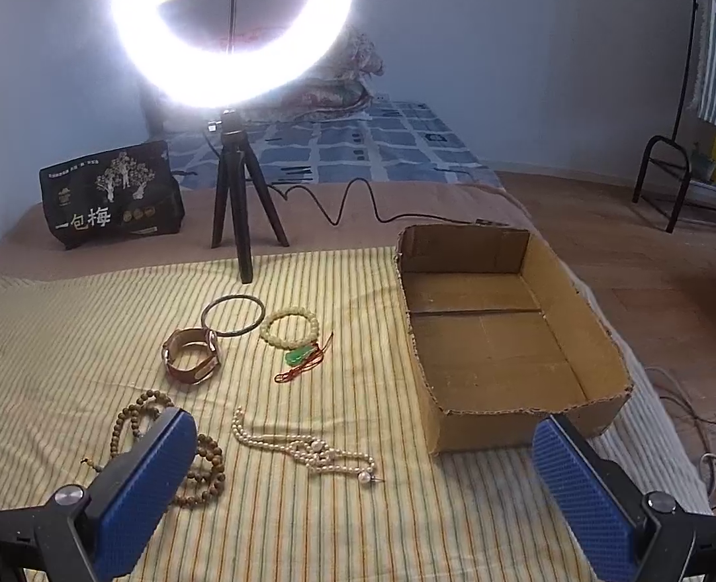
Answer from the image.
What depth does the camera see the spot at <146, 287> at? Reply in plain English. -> The camera is 45.9 centimeters from the spot at <146, 287>.
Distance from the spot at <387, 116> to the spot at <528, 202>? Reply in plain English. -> Close to 67.6 centimeters.
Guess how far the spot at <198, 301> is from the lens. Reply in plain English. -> About 43.8 centimeters.
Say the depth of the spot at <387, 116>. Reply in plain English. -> It's about 132.4 centimeters away.
